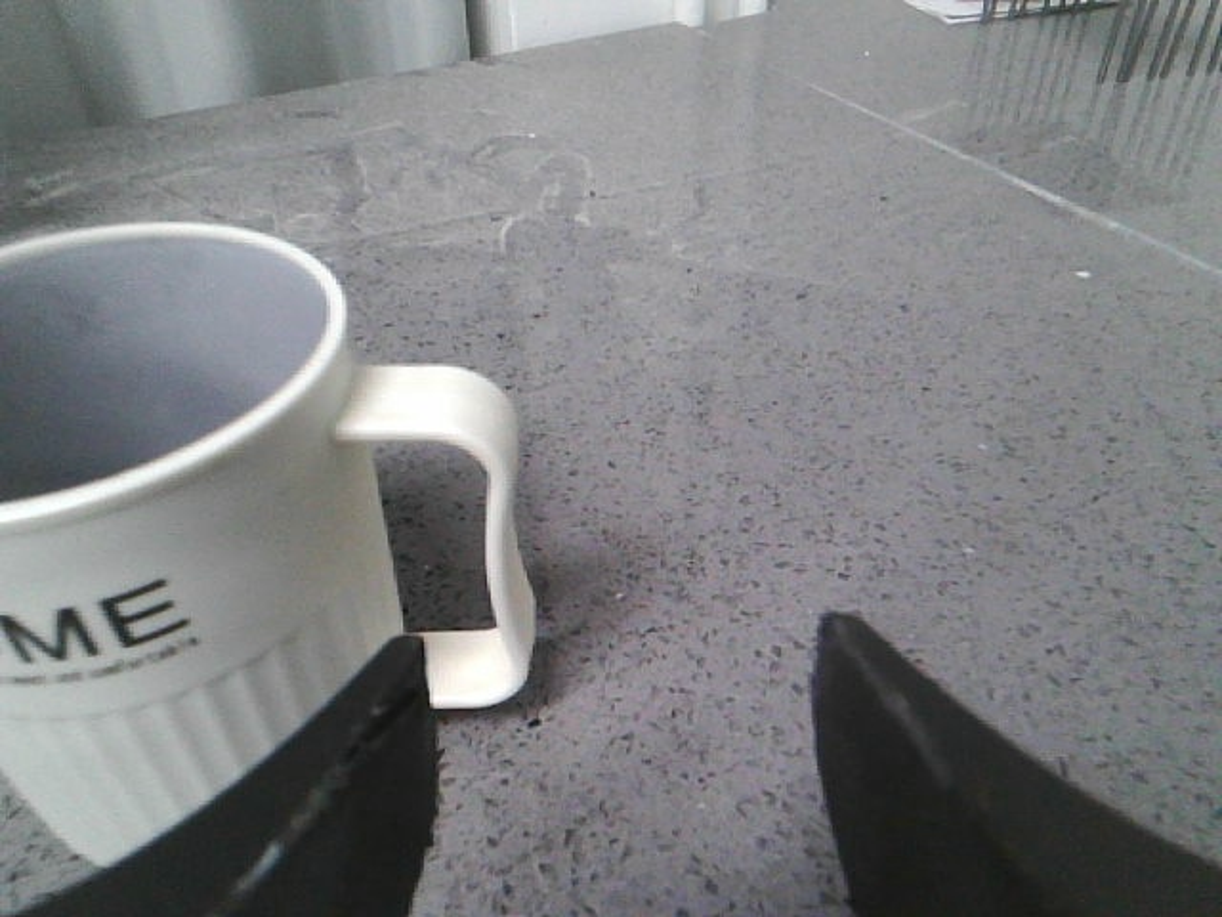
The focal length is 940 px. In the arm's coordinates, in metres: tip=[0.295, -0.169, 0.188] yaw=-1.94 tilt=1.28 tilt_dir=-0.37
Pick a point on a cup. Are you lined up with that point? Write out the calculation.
Cup: pixel (197, 572)
Where the gripper would land, going straight down: below the picture
Offset right in the picture ≈ -0.063 m
Offset up in the picture ≈ 0.024 m
Picture right, in the arm's axes = (cos(yaw), sin(yaw)) = (cos(-1.94), sin(-1.94)) = (-0.361, -0.933)
Picture up, in the arm's axes = (-sin(yaw), cos(yaw)) = (0.933, -0.361)
Move = offset right * picture right + offset up * picture up = -0.063 * (-0.361, -0.933) + 0.024 * (0.933, -0.361) = (0.045, 0.050) m
New position = tip + move = (0.295, -0.169) + (0.045, 0.050) = (0.340, -0.119) m
Distance to move = sqrt(0.045^2 + 0.050^2) = 0.067 m
Lined up (within 0.02 m)? 0.067 >= 0.02, so no
